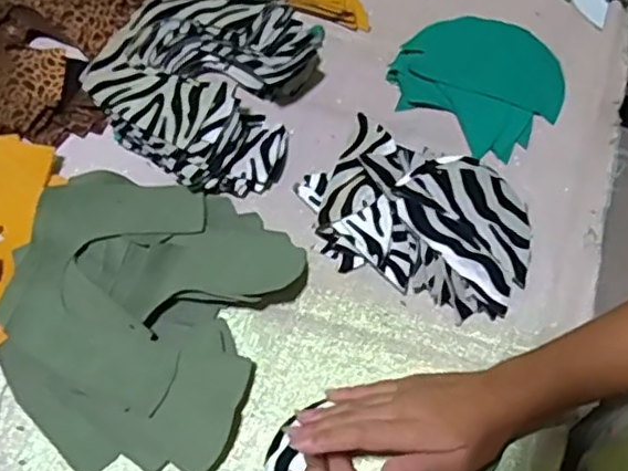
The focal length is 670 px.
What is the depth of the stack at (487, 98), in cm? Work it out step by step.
Endpoints: (412, 36), (554, 123)
Actual size ≈ 14.5 cm
Size in pixels = sqrt((554 - 412)^2 + (123 - 36)^2) = 167 px
Depth = focal length * actual size / size in pixels = 670 * 14.5 / 167 = 58.2 cm
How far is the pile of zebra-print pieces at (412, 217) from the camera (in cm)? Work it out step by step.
Endpoints: (294, 185), (526, 281)
Actual size ≈ 19.9 cm
Size in pixels = sqrt((526 - 294)^2 + (281 - 185)^2) = 251 px
Depth = focal length * actual size / size in pixels = 670 * 19.9 / 251 = 53.1 cm
